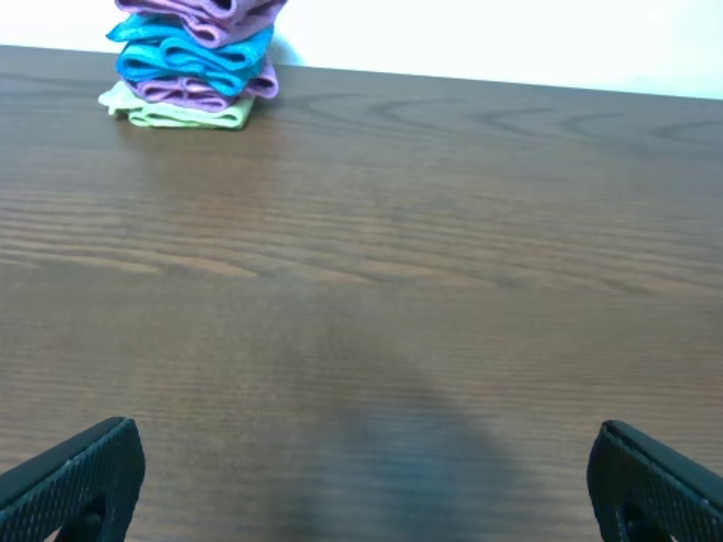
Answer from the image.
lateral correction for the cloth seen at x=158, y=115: left
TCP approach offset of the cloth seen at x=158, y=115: 38.3 cm
